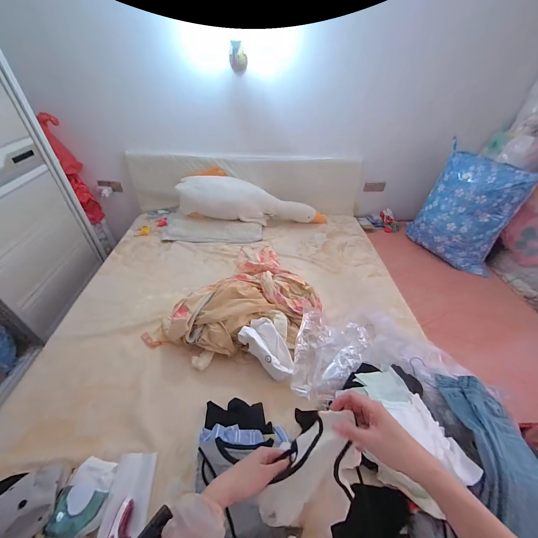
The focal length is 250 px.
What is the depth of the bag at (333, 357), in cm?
103.7
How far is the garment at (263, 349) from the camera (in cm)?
105.4
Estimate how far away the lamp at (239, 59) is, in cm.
147.3
